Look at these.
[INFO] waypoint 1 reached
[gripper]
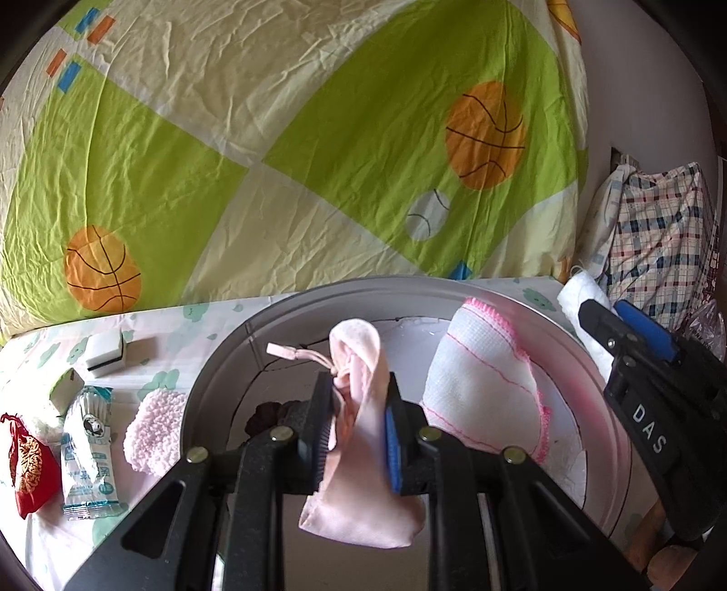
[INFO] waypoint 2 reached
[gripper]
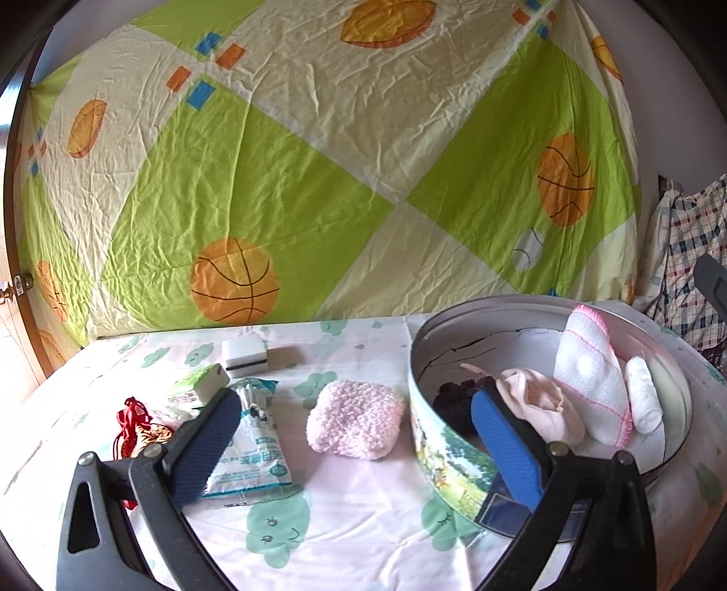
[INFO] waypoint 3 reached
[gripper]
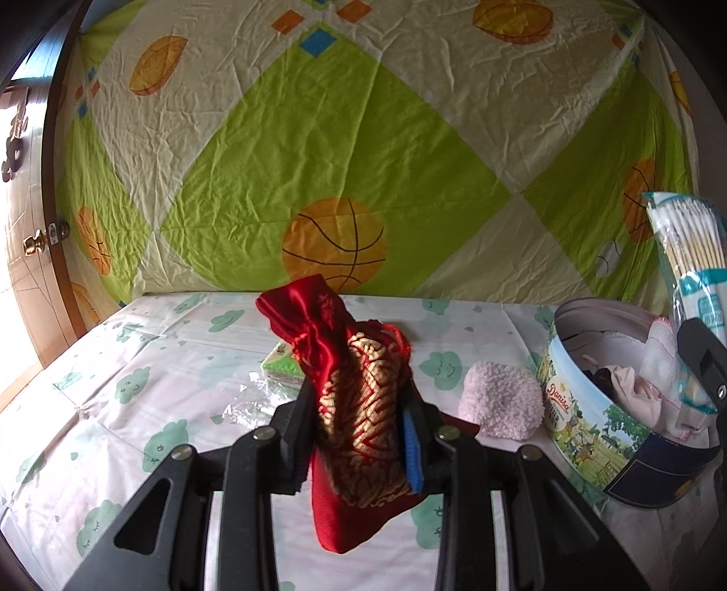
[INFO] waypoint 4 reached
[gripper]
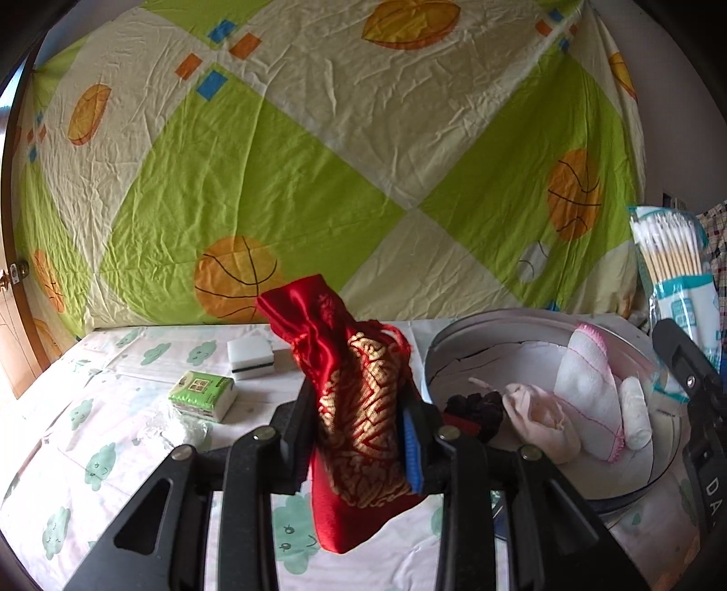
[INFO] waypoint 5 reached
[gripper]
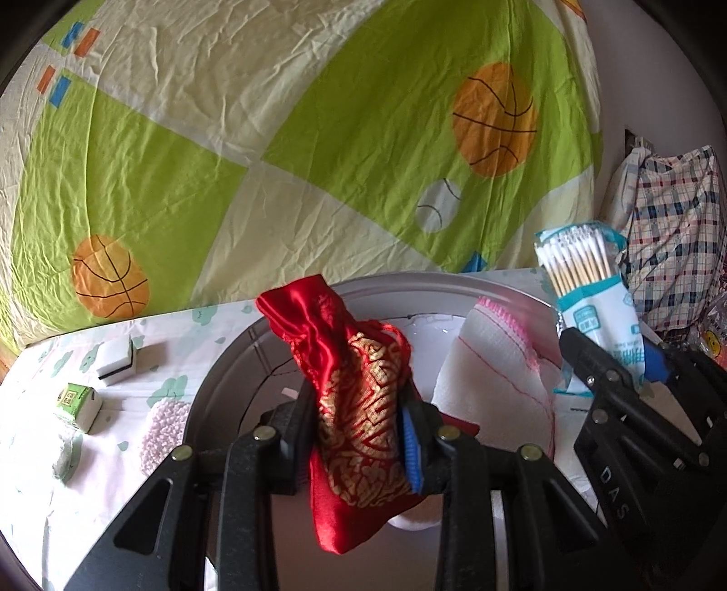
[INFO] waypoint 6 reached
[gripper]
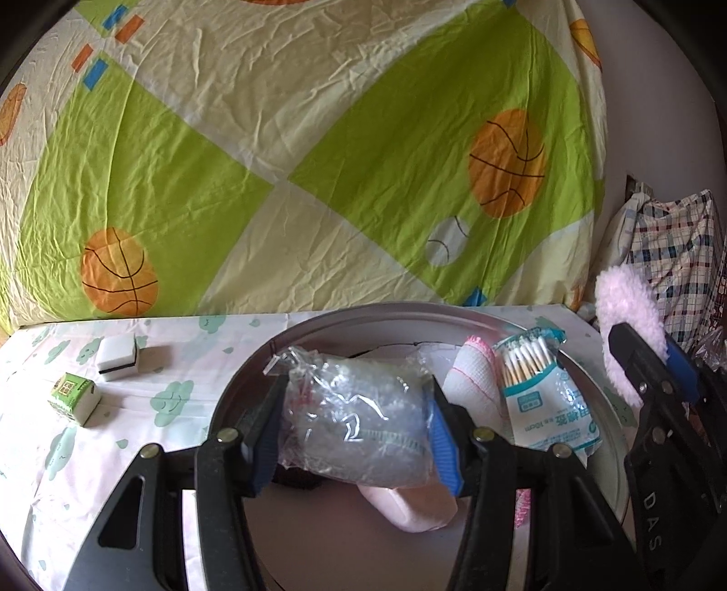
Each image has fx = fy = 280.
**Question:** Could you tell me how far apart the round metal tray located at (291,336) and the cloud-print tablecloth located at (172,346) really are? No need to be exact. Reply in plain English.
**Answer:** The straight-line distance between the round metal tray located at (291,336) and the cloud-print tablecloth located at (172,346) is 19 centimeters.

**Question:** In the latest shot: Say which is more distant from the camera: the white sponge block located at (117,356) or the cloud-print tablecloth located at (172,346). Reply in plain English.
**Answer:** Between the white sponge block located at (117,356) and the cloud-print tablecloth located at (172,346), the greater distance from the camera belongs to the cloud-print tablecloth.

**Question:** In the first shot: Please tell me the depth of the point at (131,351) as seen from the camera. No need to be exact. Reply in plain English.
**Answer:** The camera sees the point at (131,351) at a depth of 26 centimeters.

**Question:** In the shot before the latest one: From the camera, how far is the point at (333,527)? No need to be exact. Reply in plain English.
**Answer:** From where the picture was taken, the point at (333,527) is about 8 centimeters away.

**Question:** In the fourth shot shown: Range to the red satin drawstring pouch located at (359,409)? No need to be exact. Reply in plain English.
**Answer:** The estimated depth of the red satin drawstring pouch located at (359,409) from the camera is 9 centimeters.

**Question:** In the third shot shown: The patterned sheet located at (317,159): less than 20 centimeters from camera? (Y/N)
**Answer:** N

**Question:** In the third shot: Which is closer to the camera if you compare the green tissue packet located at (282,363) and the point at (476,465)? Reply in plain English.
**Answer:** Checking the green tissue packet located at (282,363) against the point at (476,465), the one with less depth is the point at (476,465).

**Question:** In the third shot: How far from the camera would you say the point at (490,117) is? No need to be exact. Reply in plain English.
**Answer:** From the lens, the point at (490,117) is about 26 centimeters away.

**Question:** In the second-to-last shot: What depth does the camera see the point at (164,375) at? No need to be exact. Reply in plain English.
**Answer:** Relative to the camera, the point at (164,375) sits at a depth of 24 centimeters.

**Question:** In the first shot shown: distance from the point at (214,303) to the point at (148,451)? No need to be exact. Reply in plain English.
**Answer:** Taking depth into account, the point at (214,303) and the point at (148,451) are 24 centimeters apart.

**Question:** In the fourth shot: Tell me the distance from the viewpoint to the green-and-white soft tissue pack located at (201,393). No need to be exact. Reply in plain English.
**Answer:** The depth of the green-and-white soft tissue pack located at (201,393) is 25 centimeters.

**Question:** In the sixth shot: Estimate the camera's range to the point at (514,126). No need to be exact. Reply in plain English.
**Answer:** From the lens, the point at (514,126) is about 27 centimeters away.

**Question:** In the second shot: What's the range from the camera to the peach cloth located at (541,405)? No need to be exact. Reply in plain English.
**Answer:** The range from the camera to the peach cloth located at (541,405) is 17 centimeters.

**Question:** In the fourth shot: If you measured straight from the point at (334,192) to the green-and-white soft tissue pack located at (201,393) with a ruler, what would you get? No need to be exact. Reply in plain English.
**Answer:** Measured point to point, the point at (334,192) and the green-and-white soft tissue pack located at (201,393) are 28 centimeters apart.

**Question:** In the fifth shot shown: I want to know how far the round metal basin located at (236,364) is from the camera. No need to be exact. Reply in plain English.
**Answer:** From where the picture was taken, the round metal basin located at (236,364) is about 18 centimeters away.

